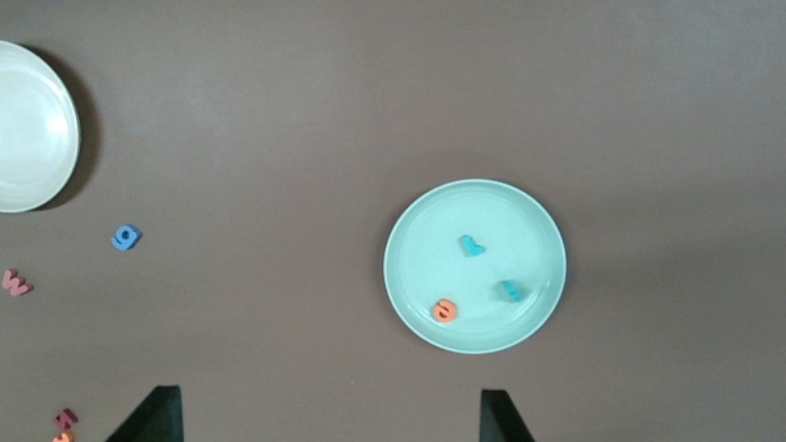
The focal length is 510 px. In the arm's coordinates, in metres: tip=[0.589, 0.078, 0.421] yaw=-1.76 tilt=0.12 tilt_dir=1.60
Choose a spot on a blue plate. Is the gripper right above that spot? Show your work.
Blue plate: pixel (475, 245)
Where the gripper would land: (400, 218)
Gap right in the image ≈ 0.084 m
Gap up in the image ≈ -0.034 m
Image right, in the arm's axes = (cos(yaw), sin(yaw)) = (cos(-1.76), sin(-1.76)) = (-0.188, -0.982)
Image up, in the arm's axes = (-sin(yaw), cos(yaw)) = (0.982, -0.188)
Move = gap right · image right + gap up · image up = 0.084 · (-0.188, -0.982) + (-0.034) · (0.982, -0.188) = (-0.049, -0.076) m
Goal = tip + move = (0.589, 0.078) + (-0.049, -0.076) = (0.540, 0.002) m
Length of the move = √((-0.049)² + (-0.076)²) = 0.090 m
Lined up (within 0.02 m)? 0.090 ≥ 0.02, so no
